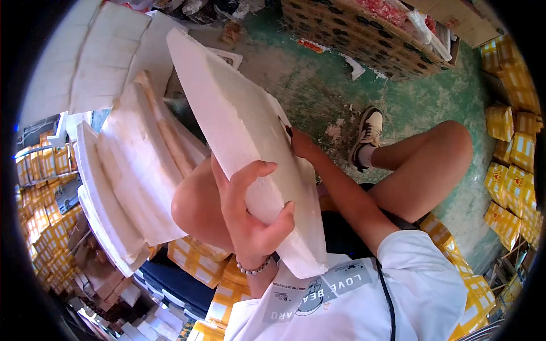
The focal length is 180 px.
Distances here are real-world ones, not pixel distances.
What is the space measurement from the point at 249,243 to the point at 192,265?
1.153 m

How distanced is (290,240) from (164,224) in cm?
54.6

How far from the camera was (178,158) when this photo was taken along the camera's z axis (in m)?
0.492

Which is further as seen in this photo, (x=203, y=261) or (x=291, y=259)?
(x=203, y=261)

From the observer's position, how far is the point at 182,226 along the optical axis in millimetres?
314

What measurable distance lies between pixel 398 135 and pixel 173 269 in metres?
1.748

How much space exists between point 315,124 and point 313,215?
0.465 m

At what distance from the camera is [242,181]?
0.175 m

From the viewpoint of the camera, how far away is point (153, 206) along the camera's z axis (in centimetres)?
49.6

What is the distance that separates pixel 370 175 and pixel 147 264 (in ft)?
5.352

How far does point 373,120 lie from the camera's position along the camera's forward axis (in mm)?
619

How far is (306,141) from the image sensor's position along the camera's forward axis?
0.541m

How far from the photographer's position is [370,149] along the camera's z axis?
1.962 ft

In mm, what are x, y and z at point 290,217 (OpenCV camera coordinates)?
(10, 52, 195)

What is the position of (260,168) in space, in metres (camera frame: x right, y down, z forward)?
(-0.021, -0.003, 0.175)

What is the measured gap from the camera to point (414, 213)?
13.23 inches

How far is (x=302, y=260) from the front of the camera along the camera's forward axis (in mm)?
221

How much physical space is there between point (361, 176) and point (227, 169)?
0.719 metres

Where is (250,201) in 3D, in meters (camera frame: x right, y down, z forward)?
(-0.036, 0.035, 0.202)
